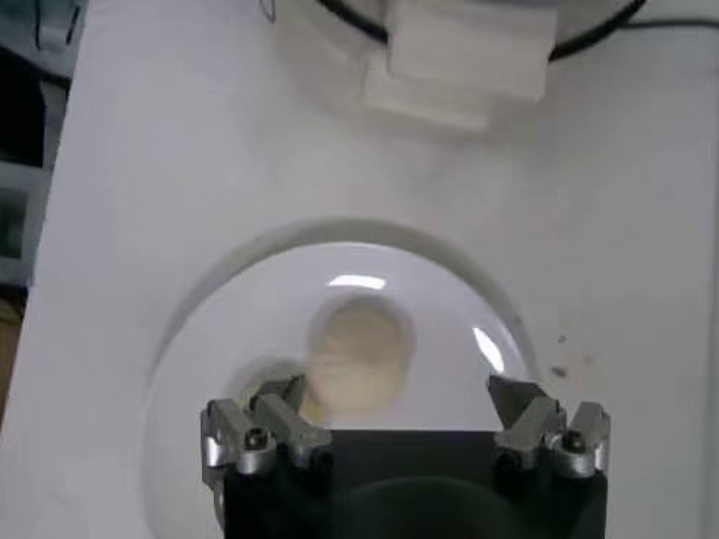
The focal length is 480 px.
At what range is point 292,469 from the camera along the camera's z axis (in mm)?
144

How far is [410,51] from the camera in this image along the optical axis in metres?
0.23

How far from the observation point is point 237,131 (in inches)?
16.03

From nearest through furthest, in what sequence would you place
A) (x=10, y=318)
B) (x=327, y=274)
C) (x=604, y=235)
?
(x=327, y=274)
(x=604, y=235)
(x=10, y=318)

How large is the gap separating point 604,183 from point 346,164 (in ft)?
0.78

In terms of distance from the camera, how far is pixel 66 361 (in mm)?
378

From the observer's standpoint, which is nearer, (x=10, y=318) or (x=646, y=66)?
(x=646, y=66)

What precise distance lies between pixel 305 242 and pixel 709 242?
0.38m

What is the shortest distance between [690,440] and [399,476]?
1.362 ft

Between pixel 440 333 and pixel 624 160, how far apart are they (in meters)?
0.24

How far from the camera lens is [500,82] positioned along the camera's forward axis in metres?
0.23

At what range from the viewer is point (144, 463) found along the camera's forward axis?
36.0 centimetres

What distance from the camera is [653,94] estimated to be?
1.470 feet

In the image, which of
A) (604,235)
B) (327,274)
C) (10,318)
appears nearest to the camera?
(327,274)

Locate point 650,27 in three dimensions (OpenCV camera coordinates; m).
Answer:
(0.284, -0.236, 0.454)

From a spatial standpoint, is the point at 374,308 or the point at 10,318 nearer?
the point at 374,308

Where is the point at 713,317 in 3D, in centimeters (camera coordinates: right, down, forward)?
(33.2, 4.5, 43.4)

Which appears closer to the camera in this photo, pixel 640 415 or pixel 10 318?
pixel 640 415

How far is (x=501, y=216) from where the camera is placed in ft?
1.39

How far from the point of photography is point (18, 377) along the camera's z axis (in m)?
0.38

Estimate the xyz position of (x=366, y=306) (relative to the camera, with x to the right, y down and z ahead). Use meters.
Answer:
(0.006, 0.031, 0.394)

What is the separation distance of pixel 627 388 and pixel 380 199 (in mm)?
278

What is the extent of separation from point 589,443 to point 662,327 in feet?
1.15
